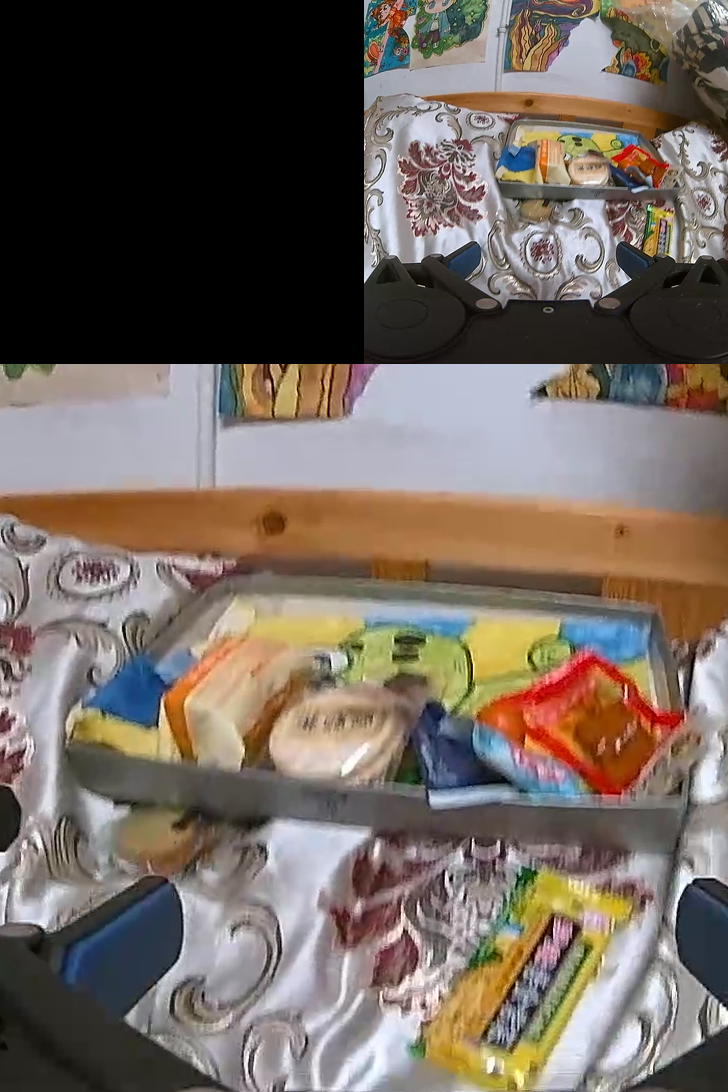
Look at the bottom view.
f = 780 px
Estimate the camera's range to the surface at [14, 396]. (in mm) Digits only.
709
Out of the yellow candy packet at [527, 981] and the red packet at [590, 725], which is closer in?
yellow candy packet
The yellow candy packet at [527, 981] from the grey tray at [381, 804], distance in mm? Digits only.
117
please estimate depth for the round cake at [334, 736]
(in mm) Digits only.
420
distance from camera to the grey tray at [381, 804] in mm? Digits only.
389
Along the viewing direction, how far away is the round biscuit at [157, 840] in mm? Digits only.
418
